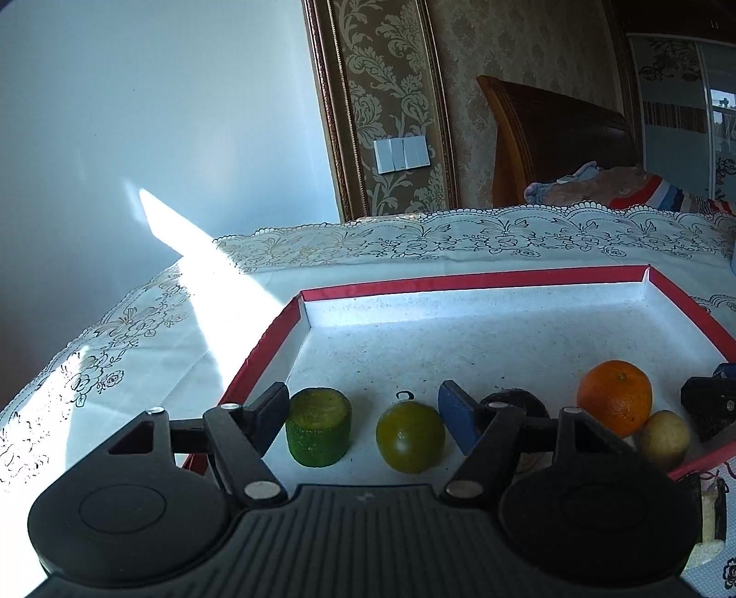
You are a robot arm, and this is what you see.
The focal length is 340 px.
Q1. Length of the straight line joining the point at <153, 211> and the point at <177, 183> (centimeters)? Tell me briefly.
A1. Straight line: 8.5 centimeters.

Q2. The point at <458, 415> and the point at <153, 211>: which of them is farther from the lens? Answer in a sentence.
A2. The point at <153, 211> sits farther back.

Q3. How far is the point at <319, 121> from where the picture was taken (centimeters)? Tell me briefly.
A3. Estimated at 71.6 centimeters.

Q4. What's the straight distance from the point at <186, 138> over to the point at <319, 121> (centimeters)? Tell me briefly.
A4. roughly 31.1 centimeters

